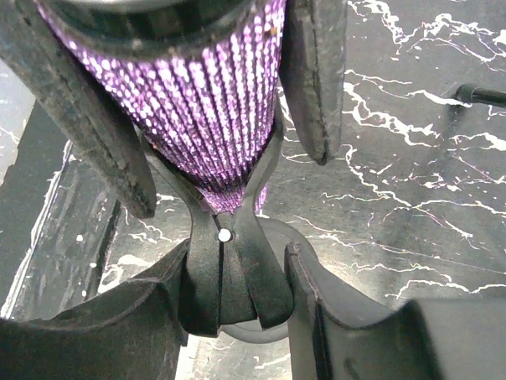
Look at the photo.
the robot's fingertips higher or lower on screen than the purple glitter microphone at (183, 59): Lower.
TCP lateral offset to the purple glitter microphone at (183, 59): Left: 0.005 m.
